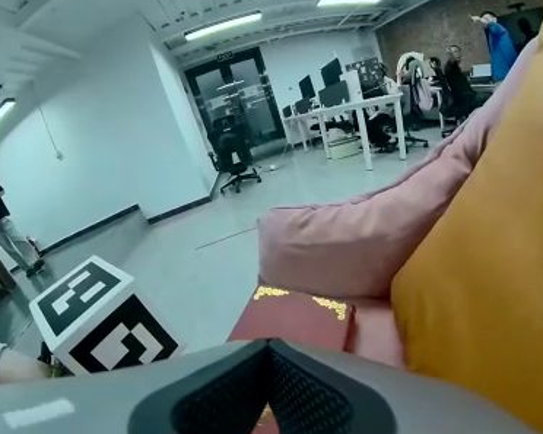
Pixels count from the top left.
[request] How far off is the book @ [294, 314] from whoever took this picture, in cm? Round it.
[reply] 32 cm
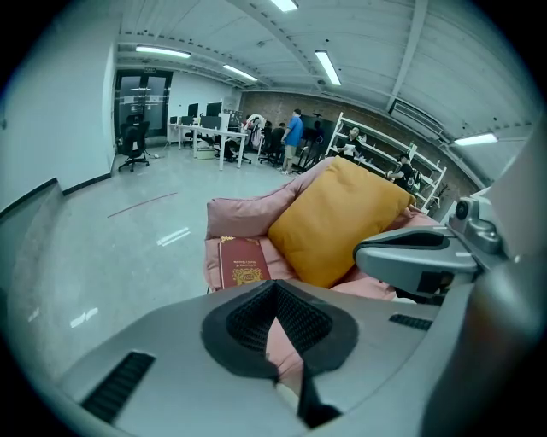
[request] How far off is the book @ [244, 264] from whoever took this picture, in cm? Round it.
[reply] 43 cm
